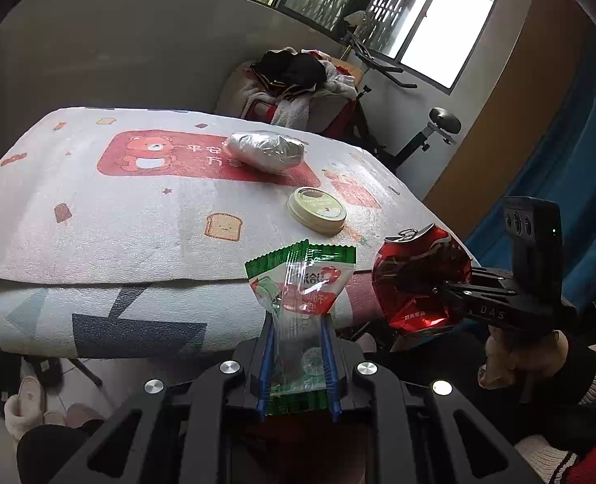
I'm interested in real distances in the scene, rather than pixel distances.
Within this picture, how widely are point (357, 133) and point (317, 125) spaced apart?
1.446 feet

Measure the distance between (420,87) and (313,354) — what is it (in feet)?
6.07

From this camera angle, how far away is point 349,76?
107.7 centimetres

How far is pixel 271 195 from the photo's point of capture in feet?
1.17

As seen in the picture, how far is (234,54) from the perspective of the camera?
1.05 metres

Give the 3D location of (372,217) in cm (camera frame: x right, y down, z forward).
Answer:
(12.9, -4.3, 42.3)

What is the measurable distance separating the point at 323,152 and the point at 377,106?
52.42 inches

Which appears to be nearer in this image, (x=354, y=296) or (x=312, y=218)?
(x=354, y=296)

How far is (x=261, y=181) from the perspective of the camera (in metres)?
0.38

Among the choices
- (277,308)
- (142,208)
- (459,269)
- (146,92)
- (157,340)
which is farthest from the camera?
(146,92)

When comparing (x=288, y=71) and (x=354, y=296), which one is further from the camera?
(x=288, y=71)

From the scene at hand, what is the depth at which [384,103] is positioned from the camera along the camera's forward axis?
1.52 m

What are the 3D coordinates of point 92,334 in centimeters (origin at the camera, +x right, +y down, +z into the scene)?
(-16.0, 6.9, 13.6)

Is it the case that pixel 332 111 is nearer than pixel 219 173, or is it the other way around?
pixel 219 173

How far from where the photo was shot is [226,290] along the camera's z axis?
0.22 meters

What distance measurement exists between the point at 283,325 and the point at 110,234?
20.8cm

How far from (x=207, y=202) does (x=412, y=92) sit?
1.71 metres

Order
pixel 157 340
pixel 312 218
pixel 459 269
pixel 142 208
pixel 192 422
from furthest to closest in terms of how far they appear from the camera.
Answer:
1. pixel 312 218
2. pixel 142 208
3. pixel 459 269
4. pixel 157 340
5. pixel 192 422

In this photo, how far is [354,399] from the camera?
0.07 m

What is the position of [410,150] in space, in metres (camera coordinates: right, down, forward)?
(0.659, -0.545, 1.307)

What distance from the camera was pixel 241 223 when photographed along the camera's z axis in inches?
11.30

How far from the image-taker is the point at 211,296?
0.676 ft

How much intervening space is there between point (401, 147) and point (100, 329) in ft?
5.85
